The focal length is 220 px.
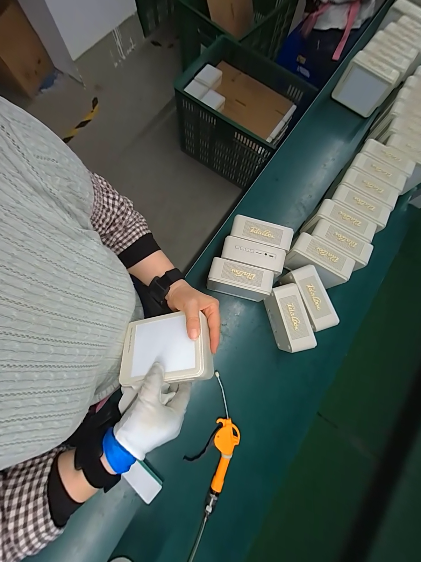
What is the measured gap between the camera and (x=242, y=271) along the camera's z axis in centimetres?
47.1

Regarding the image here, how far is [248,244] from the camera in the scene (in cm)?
48.5

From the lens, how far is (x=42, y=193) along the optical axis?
19.1cm

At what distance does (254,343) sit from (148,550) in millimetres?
461

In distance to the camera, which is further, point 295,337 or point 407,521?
point 407,521

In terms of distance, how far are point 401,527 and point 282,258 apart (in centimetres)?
72.9

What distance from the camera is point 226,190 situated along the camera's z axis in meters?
1.53

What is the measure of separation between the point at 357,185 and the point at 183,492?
0.79 metres

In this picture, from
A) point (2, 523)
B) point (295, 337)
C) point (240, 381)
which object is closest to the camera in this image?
point (2, 523)

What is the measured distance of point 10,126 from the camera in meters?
0.16

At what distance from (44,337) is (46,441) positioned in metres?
0.11

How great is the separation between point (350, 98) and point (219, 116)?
658mm

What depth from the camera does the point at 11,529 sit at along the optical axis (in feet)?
0.75

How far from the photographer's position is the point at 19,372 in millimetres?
185

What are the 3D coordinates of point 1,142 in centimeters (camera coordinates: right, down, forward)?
(-15.4, -10.2, 16.2)

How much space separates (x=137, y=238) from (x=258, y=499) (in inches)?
23.62

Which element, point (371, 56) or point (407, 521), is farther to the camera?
point (371, 56)

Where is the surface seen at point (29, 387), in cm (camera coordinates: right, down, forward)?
(-16.1, 9.5, 19.5)

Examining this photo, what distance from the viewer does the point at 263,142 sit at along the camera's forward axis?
1.11 meters

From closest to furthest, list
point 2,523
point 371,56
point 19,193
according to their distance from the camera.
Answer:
1. point 19,193
2. point 2,523
3. point 371,56

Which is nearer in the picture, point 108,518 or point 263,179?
point 108,518

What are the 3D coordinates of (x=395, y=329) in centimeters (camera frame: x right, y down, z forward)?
(40.6, 10.5, 48.3)

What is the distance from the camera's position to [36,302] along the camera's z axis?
18.6 centimetres
